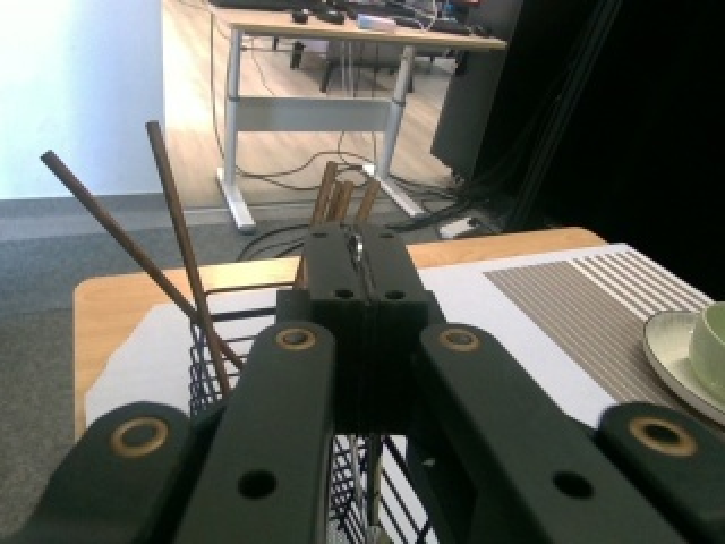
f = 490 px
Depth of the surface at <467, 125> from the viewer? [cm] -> approximately 216 cm
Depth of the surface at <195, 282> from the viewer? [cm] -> approximately 28 cm
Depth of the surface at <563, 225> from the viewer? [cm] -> approximately 190 cm
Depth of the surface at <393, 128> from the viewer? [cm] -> approximately 222 cm
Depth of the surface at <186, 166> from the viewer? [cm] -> approximately 215 cm
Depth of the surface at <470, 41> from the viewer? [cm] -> approximately 172 cm
